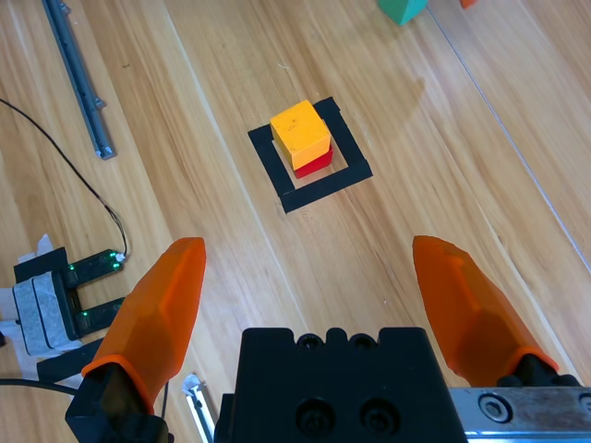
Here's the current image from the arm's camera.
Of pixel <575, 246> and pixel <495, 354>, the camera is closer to pixel <495, 354>.
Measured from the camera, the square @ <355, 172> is 0.389m away.
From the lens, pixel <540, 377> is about 0.084m away.
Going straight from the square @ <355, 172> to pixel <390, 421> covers 0.340m.
